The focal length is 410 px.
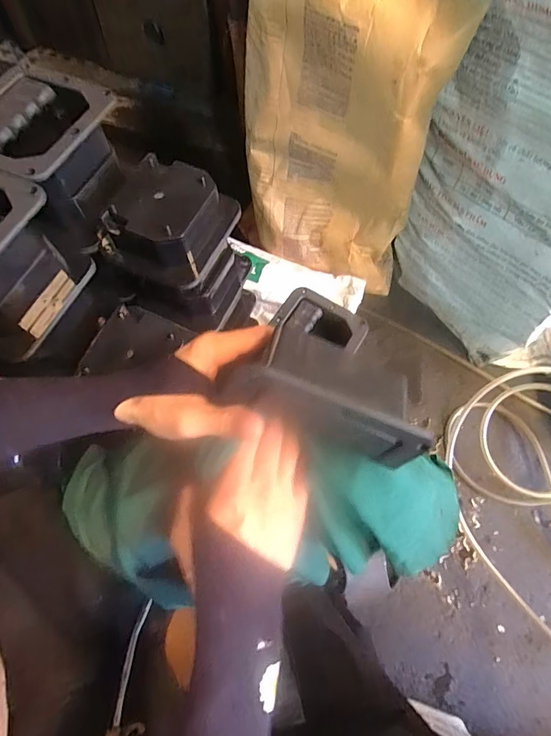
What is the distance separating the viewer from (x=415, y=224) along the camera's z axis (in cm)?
81.5

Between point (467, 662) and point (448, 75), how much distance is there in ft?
3.05

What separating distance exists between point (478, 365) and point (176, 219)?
72.6 cm

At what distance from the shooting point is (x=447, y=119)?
616 mm

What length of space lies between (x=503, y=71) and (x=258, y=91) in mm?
401

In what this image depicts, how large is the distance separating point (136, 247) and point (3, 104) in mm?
197

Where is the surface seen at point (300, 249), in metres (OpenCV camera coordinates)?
(0.060, -0.269, 0.887)

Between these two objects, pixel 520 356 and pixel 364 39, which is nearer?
pixel 364 39

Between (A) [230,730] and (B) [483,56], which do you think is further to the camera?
(B) [483,56]

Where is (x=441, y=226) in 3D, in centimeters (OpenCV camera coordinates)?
(33.2, -28.3, 76.1)

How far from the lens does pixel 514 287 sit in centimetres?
70.2

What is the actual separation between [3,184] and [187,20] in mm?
893

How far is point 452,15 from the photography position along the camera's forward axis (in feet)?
1.54

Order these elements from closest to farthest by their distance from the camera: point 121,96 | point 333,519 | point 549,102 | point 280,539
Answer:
point 280,539 → point 333,519 → point 549,102 → point 121,96

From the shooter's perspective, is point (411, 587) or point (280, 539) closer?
point (280, 539)

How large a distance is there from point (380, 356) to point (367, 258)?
0.23 metres

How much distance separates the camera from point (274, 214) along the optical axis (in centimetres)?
83.0

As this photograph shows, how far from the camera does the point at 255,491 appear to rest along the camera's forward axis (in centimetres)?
30.6

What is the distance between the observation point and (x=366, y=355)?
3.120 feet

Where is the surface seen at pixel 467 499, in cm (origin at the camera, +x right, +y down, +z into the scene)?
(38.3, 25.4, 80.1)

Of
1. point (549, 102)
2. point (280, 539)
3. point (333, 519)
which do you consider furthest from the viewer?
point (549, 102)

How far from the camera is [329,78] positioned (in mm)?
583

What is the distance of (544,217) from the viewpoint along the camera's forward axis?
0.58 meters
